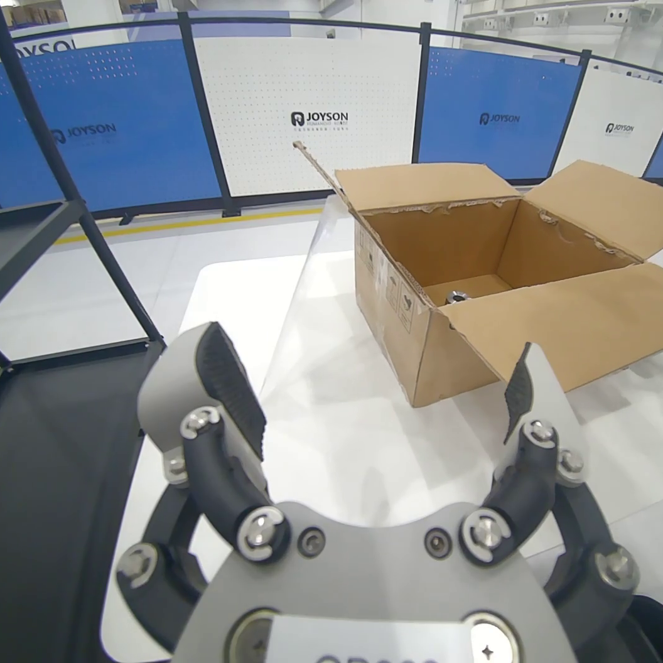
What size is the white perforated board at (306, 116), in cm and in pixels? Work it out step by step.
Actual size ~ 142.8 cm
Opposite edges: (211, 116), (414, 116)
Size in the image = 414 - 211 = 203 px
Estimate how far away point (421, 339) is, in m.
0.29
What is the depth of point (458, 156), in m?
2.50
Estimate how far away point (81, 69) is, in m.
1.53
